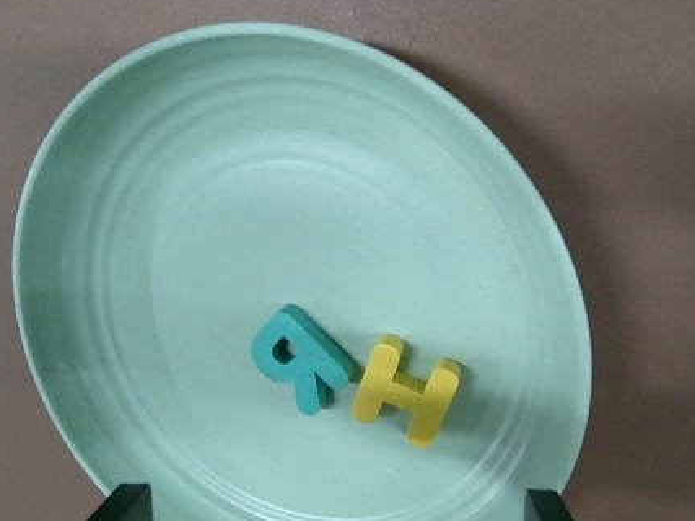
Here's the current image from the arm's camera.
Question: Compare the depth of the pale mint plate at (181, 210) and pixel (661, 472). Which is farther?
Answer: the pale mint plate at (181, 210)

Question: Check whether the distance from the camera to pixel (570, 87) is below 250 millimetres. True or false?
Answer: true

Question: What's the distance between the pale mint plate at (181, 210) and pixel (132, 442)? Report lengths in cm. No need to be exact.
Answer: 10 centimetres

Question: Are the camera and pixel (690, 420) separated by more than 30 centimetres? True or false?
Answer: false

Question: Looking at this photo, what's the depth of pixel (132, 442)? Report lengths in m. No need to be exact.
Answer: 0.25 metres

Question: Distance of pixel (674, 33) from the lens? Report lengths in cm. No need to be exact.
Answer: 16 centimetres

